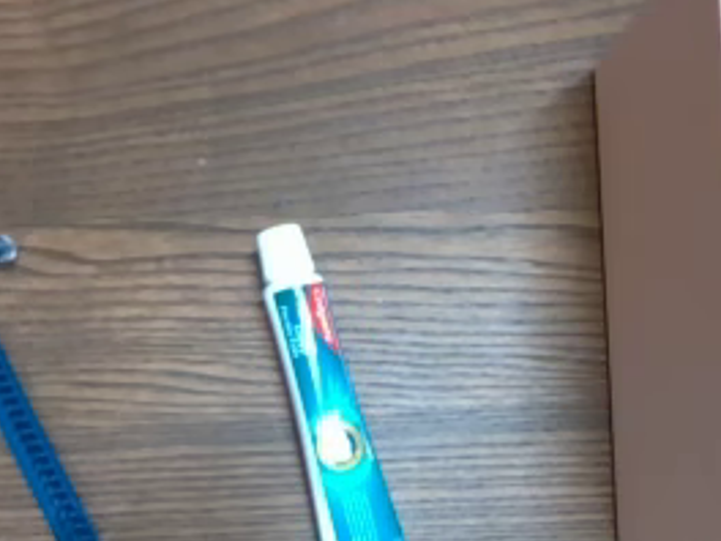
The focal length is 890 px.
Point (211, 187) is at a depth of 32.3 centimetres.
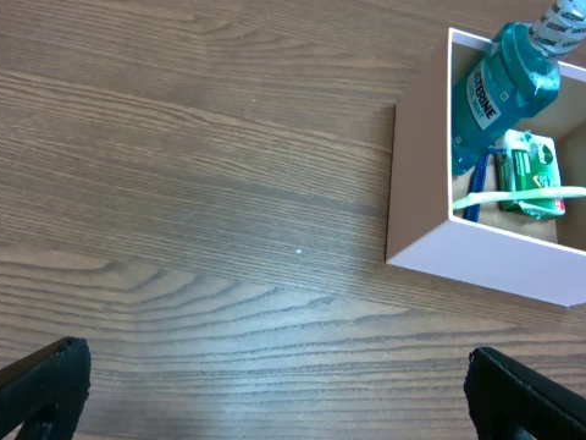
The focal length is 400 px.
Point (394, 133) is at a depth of 40.9 centimetres.
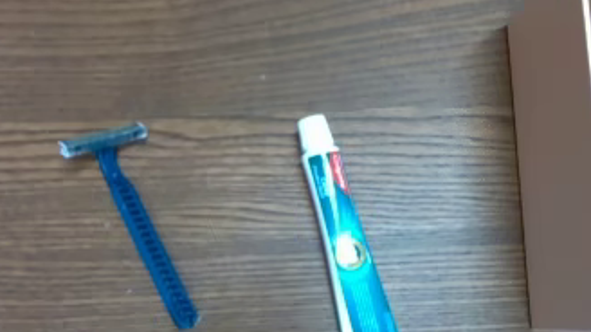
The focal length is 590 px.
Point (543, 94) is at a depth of 28.5 centimetres.
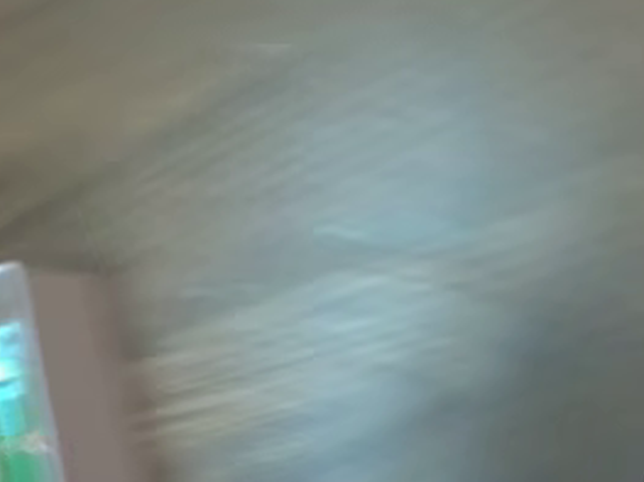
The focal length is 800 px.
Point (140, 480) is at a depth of 39.1 centimetres.
